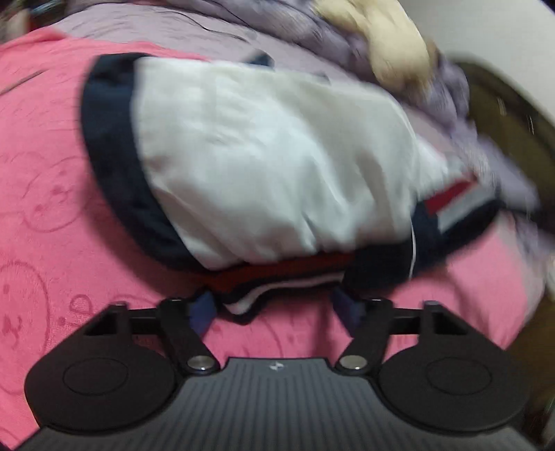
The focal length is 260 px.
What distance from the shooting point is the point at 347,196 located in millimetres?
116

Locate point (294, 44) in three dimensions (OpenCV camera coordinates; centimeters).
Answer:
(5.5, -66.9, 78.6)

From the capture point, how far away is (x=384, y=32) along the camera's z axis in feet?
2.311

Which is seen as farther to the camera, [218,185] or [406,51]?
[406,51]

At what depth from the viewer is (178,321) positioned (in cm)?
8.2

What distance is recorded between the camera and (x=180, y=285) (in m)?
0.145

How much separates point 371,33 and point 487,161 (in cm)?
71.3

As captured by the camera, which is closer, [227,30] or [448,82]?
[227,30]

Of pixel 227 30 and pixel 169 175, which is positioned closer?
pixel 169 175

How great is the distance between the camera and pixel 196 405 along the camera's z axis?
1.77 inches

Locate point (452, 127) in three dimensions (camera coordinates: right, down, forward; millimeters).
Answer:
(839, -479, 991)

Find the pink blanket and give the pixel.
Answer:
(52,208)

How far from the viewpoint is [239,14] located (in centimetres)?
67.1

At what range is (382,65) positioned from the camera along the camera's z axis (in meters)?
0.728

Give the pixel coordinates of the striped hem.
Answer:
(271, 281)

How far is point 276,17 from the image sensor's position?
0.689 meters

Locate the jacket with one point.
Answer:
[278, 167]

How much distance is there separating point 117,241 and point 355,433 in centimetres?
16.5

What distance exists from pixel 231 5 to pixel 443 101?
99.6cm

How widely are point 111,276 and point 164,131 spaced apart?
94 mm
